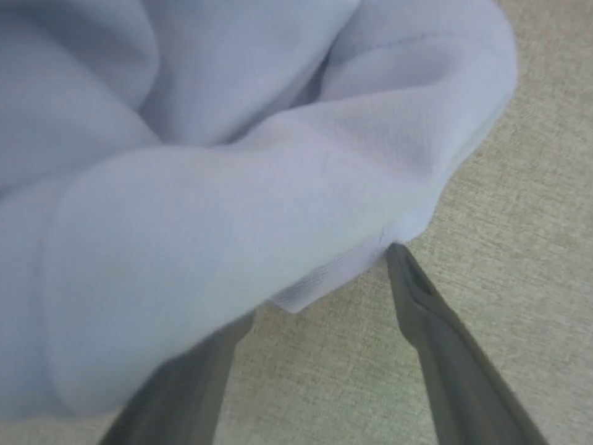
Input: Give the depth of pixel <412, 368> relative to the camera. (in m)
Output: 0.114 meters, roughly.
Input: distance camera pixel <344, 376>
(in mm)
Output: Close to 116 millimeters.
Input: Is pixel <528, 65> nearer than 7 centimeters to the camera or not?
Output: Nope.
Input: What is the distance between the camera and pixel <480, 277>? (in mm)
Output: 110 millimeters or so.
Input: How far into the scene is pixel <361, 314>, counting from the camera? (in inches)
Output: 4.5 inches.
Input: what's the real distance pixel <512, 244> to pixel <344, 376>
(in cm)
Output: approx 8.1 centimeters
